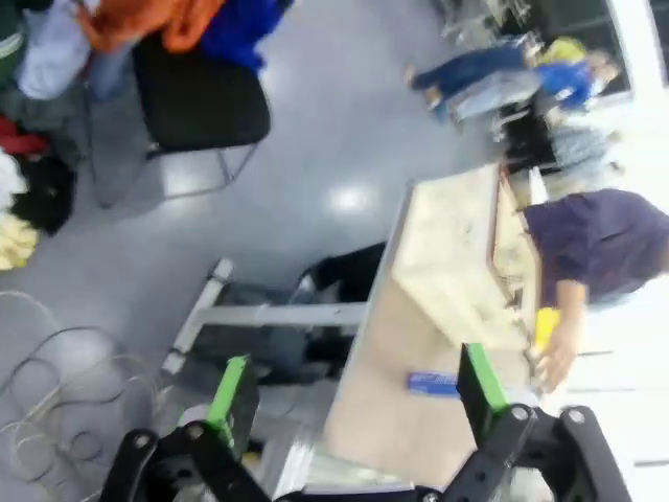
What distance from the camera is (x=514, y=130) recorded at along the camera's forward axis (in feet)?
13.096

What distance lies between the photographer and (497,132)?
4171 millimetres

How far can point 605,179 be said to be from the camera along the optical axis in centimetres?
390.6

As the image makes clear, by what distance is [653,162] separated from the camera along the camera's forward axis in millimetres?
3470

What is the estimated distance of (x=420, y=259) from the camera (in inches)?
27.97

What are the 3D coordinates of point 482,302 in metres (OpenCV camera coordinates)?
(0.292, 0.090, 0.718)

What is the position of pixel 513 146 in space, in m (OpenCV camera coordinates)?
(2.146, -1.344, 4.115)

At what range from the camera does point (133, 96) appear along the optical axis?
1206mm

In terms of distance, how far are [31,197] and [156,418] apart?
860mm

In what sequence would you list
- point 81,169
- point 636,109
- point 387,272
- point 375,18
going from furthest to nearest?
point 636,109, point 375,18, point 81,169, point 387,272

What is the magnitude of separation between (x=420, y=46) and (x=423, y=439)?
11.010 ft

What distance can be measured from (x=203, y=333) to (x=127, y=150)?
2.369 feet

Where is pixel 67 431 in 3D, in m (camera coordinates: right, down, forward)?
(-0.881, 0.567, 0.916)

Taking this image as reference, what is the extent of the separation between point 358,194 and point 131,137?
1292mm

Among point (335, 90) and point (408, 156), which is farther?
point (408, 156)

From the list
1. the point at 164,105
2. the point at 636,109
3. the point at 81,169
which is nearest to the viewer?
the point at 164,105

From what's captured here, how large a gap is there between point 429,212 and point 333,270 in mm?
857

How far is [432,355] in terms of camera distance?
0.816m

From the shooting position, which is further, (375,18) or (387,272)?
(375,18)

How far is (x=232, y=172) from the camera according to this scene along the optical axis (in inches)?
60.52

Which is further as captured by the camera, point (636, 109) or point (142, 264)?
point (636, 109)

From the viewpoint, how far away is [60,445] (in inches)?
34.73

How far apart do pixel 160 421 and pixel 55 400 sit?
40.1cm
